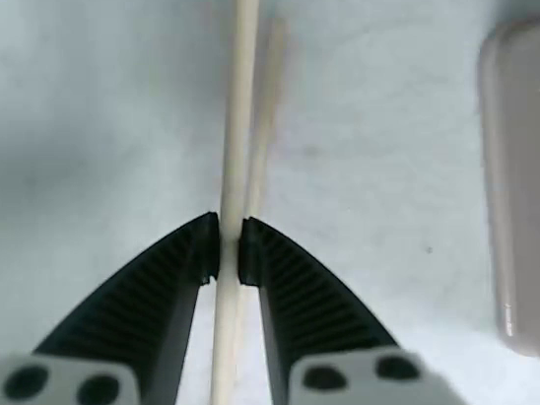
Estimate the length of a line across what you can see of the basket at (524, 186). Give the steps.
Physical size ≈ 14.0 cm
Opposite edges: (518, 22), (518, 352)
Apparent size = 352 − 22 = 330 px
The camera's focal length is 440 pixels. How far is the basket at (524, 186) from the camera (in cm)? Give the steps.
Depth = focal length × physical size ÷ apparent size = 440 × 14.0 ÷ 330 = 18.7 cm
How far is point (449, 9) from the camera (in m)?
0.174
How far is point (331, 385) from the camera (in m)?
0.075
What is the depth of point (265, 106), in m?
0.170
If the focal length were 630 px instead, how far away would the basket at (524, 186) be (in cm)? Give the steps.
Depth = focal length × physical size ÷ apparent size = 630 × 14.0 ÷ 330 = 26.7 cm
